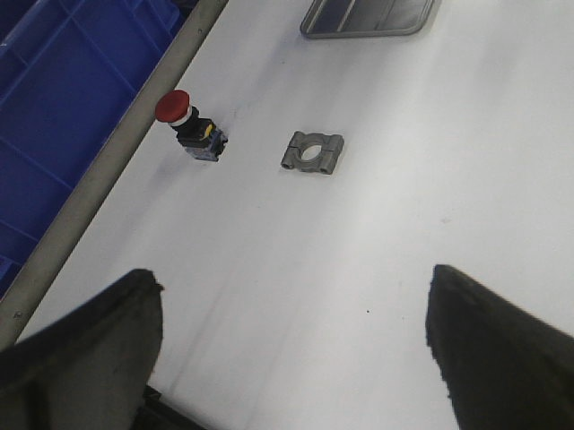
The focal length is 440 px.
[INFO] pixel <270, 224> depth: 15.8 in.
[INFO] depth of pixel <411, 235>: 13.5 in.
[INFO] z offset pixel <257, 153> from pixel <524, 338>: 14.8 in.
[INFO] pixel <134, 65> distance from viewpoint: 20.6 in.
